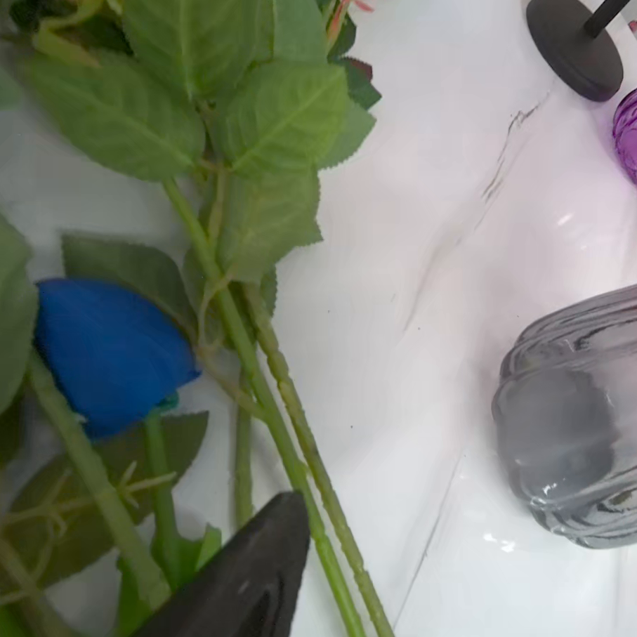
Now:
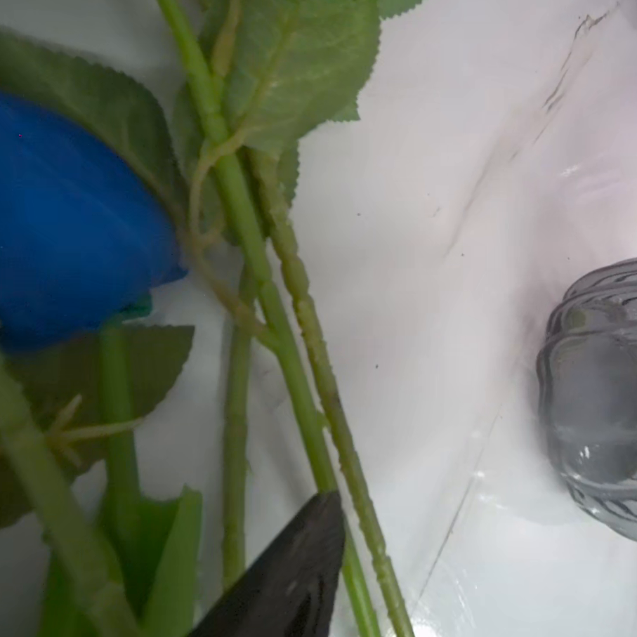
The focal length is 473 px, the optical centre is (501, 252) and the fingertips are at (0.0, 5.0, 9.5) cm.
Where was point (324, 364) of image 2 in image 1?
[304, 426]
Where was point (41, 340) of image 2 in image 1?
[111, 430]
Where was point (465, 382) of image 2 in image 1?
[429, 430]
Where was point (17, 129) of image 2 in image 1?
[91, 300]
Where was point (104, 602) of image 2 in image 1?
[157, 596]
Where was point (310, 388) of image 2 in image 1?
[294, 445]
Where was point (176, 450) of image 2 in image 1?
[201, 502]
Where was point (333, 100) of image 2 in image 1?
[291, 239]
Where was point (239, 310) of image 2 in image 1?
[239, 396]
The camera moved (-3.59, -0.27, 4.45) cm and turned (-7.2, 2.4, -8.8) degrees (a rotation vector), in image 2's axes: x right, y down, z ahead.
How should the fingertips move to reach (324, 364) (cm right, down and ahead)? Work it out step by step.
Match in image 1: (304, 426)
Lens distortion: small
With the camera's turn undone = (304, 426) rotated by (7.2, -2.4, 8.8) degrees = (268, 331)
Disparity in x = 268 - 324 = -56 px
Pixels from centre = 268 - 501 = -233 px
Depth = (focal length * move right - pixels from centre * move ahead) / disparity = (473 * (-3.59) - (-233) * 4.45) / (-56) = (-1698.07 - (-1036.85)) / (-56) = -661.22 / (-56) = 11.8 cm
Right of the camera: about -4.4 cm
Down from the camera: about 2.6 cm
Offset = (right, down, depth) - fingertips = (-4.4, 2.6, 11.8) - (0.0, 5.0, 9.5) = (-4.4, -2.4, 2.3) cm
Would closing now pinch that exact spot? no
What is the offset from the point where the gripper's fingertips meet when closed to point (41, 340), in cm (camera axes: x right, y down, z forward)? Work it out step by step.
Match in image 1: (111, 430)
Lens distortion: small, but non-square pixels can throw off triangulation
Estimated depth: about 8.2 cm
Right of the camera = (x - centre x) * depth / focal length = (41 - 501) * 8.2 / 473 = -8.0 cm
Down from the camera = (y - centre y) * depth / focal length = (340 - 252) * 8.2 / 473 = 1.5 cm
Offset = (right, down, depth) - fingertips = (-8.0, 1.5, 8.2) - (0.0, 5.0, 9.5) = (-8.0, -3.5, -1.3) cm
Would closing now pinch that exact spot? no
